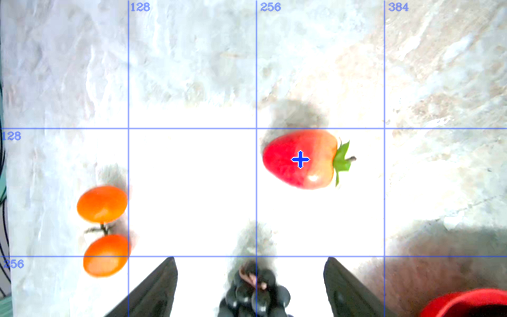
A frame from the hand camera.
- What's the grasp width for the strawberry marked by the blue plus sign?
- About 7.4 cm
